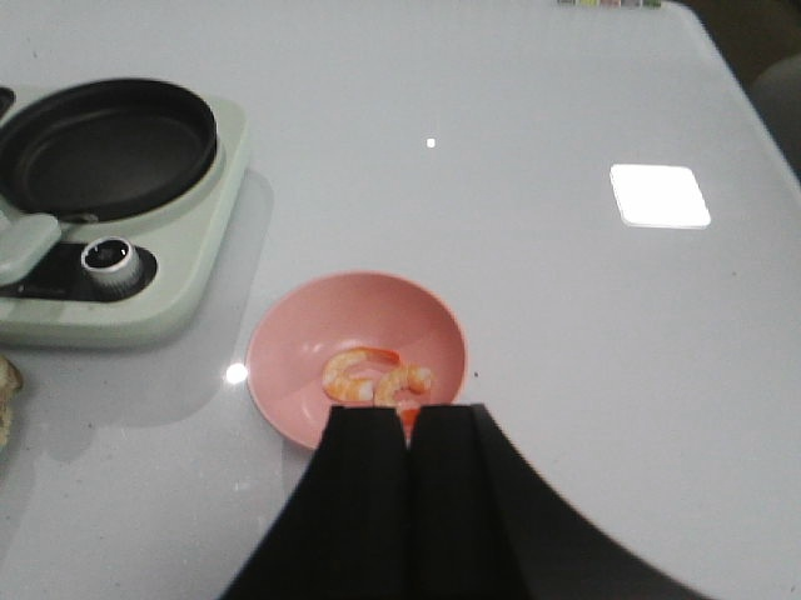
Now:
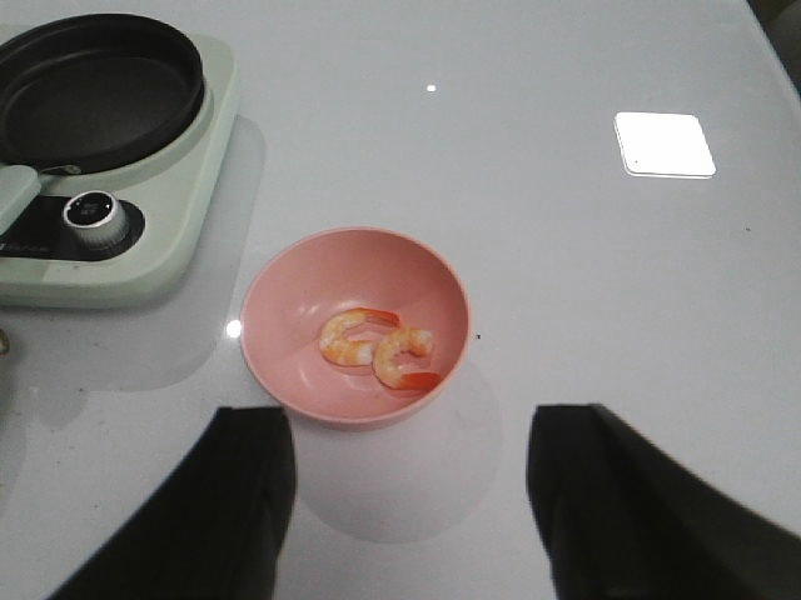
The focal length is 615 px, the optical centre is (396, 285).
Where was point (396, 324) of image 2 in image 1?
[396, 362]
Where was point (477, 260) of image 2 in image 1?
[474, 303]
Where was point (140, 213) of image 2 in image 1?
[153, 258]
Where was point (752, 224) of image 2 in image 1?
[740, 268]
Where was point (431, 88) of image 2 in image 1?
[430, 142]
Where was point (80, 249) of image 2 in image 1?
[96, 291]
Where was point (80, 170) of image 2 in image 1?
[98, 218]
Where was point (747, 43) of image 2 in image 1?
[731, 100]
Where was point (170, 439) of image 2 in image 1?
[175, 475]
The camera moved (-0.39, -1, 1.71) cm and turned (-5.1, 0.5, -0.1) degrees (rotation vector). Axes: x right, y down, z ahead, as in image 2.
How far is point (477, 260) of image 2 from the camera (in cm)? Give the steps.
Same point in image 1: (474, 303)
Lens distortion: small
With the camera's turn undone = (474, 303) rotated by (5.1, -0.5, 0.1) degrees = (469, 248)
Shift in y = 248 - 260 = -12 px
Pixels from centre = 248 - 285 = -37 px
Depth = (focal length * move down - pixels from centre * move ahead) / shift = (615 * (-1) - (-37) * 1.71) / (-12) = (-615 - (-63.27)) / (-12) = -551.73 / (-12) = 46.0 cm
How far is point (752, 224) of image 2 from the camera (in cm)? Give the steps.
Same point in image 1: (740, 268)
Lens distortion: small
With the camera's turn undone = (740, 268) rotated by (5.1, -0.5, 0.1) degrees = (735, 214)
Shift in x = 735 - 752 = -17 px
Pixels from centre = 735 - 396 = 339 px
Depth = (focal length * move right - pixels from centre * move ahead) / shift = (615 * (-0.39) - 339 * 1.71) / (-17) = (-239.85 - 579.69) / (-17) = -819.54 / (-17) = 48.2 cm
